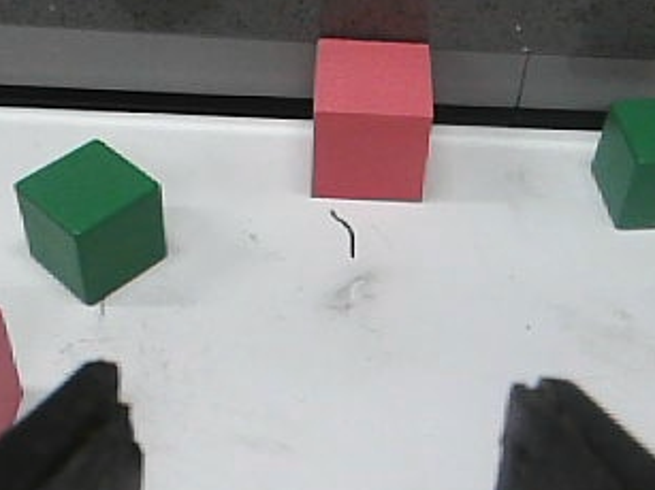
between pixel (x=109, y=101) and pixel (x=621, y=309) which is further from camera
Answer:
pixel (x=109, y=101)
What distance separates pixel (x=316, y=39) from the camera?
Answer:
about 0.554 m
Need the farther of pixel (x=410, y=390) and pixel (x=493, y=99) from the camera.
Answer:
pixel (x=493, y=99)
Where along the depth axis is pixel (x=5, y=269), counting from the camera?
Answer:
about 0.511 m
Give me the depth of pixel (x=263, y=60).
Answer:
about 0.579 m
